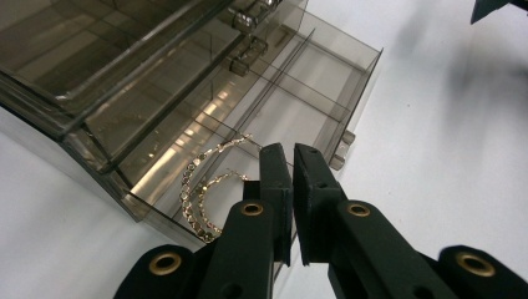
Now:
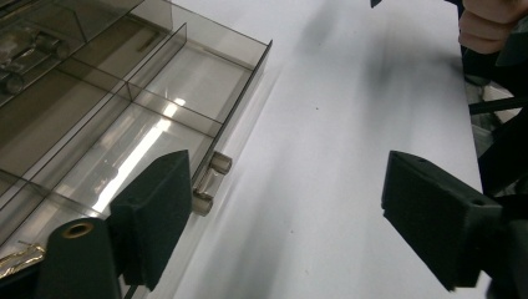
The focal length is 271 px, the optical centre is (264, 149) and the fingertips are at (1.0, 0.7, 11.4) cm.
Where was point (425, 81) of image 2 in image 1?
[503, 91]
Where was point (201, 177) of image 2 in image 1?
[335, 144]
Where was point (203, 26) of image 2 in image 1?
[324, 30]
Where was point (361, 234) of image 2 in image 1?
[440, 203]
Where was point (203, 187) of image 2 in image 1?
[337, 151]
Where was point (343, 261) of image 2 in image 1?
[426, 218]
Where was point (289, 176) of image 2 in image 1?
[388, 153]
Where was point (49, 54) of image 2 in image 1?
[259, 52]
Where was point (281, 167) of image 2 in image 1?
[382, 146]
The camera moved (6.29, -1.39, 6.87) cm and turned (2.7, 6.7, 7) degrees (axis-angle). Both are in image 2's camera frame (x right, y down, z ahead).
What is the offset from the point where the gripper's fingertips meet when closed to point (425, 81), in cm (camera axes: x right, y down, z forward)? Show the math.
In image 1: (503, 91)
Lens distortion: small
Without the rotation = (503, 91) rotated by (-2.7, -6.7, -7) degrees = (443, 85)
Shift in x = 443 - 425 = 18 px
Pixels from centre = 443 - 264 = 179 px
Depth = (focal length × move right - pixels from centre × move ahead) / shift = (271 × 6.29 - 179 × 6.87) / 18 = (1704.59 - 1229.73) / 18 = 474.86 / 18 = 26.4 cm
Right of the camera ≈ 15.9 cm
Down from the camera ≈ -6.7 cm
Offset = (right, down, depth) - fingertips = (15.9, -6.7, 26.4) - (1.0, 0.7, 11.4) = (14.9, -7.4, 15.0) cm
Would the fingertips close on that exact spot? no
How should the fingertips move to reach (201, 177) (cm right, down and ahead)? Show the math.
In image 1: (335, 144)
Lens distortion: small
Without the rotation = (335, 144) rotated by (-2.7, -6.7, -7) degrees = (302, 150)
Shift in x = 302 - 201 = 101 px
Pixels from centre = 302 - 264 = 38 px
Depth = (focal length × move right - pixels from centre × move ahead) / shift = (271 × 6.29 - 38 × 6.87) / 101 = (1704.59 - 261.06) / 101 = 1443.53 / 101 = 14.3 cm
Right of the camera = (x - centre x) × depth / focal length = (201 - 264) × 14.3 / 271 = -3.3 cm
Down from the camera = (y - centre y) × depth / focal length = (177 - 149) × 14.3 / 271 = 1.5 cm
Offset = (right, down, depth) - fingertips = (-3.3, 1.5, 14.3) - (1.0, 0.7, 11.4) = (-4.3, 0.8, 2.9) cm
Would the fingertips close on that exact spot? no
